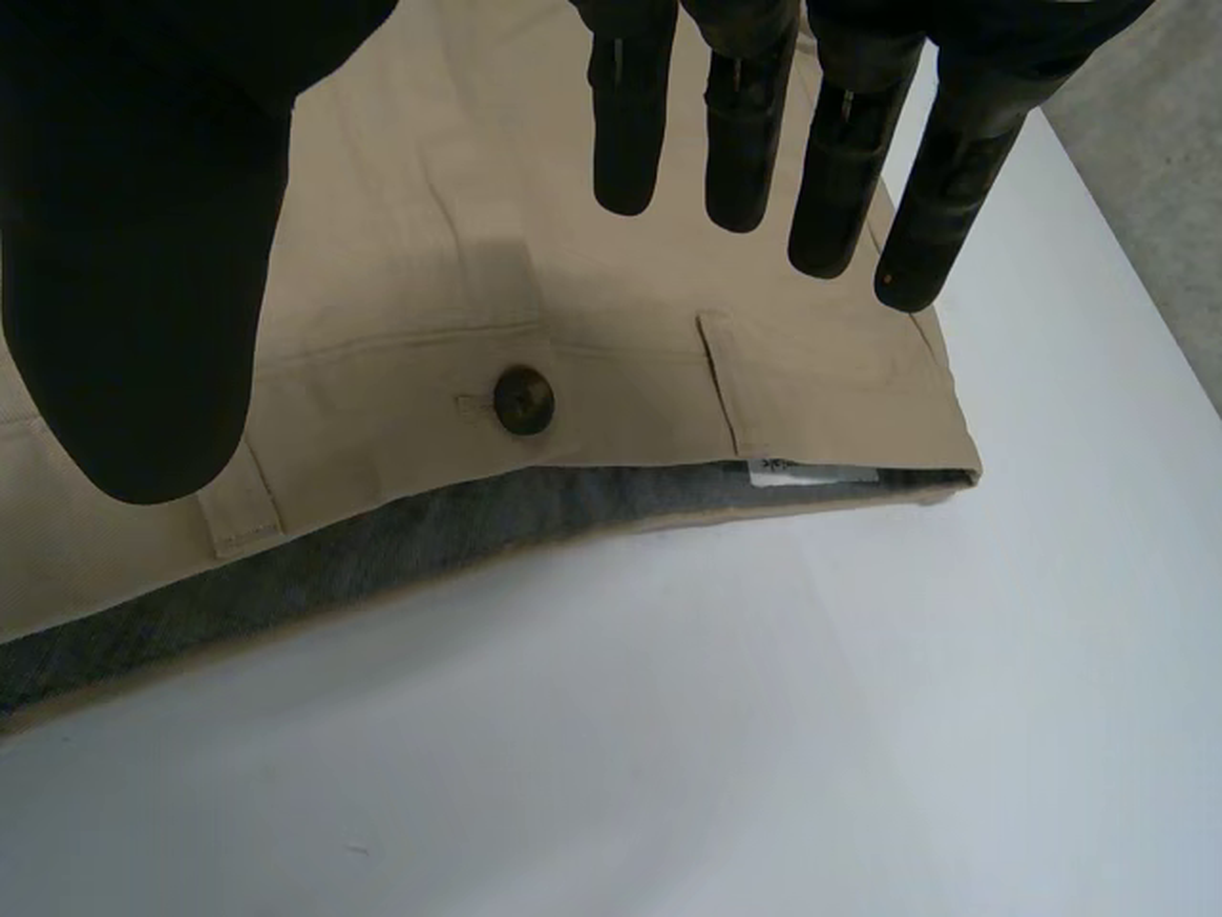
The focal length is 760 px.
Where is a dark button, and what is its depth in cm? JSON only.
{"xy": [524, 400], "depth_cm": 19.9}
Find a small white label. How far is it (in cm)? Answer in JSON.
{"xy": [770, 472], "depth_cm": 26.5}
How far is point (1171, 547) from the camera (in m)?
0.443
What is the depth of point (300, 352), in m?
0.172
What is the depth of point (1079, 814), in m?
0.296
